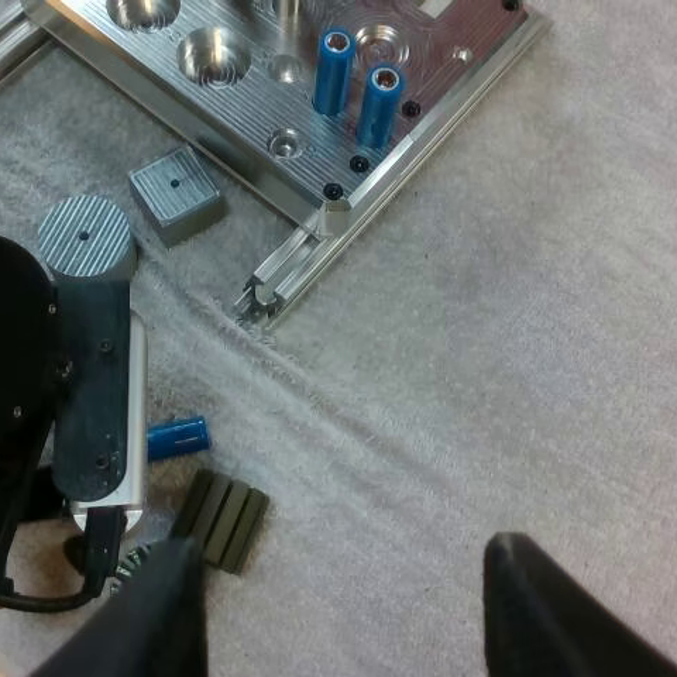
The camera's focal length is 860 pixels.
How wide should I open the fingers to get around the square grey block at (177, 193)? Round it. 4 cm.
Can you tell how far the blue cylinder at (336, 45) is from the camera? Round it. 44 cm.
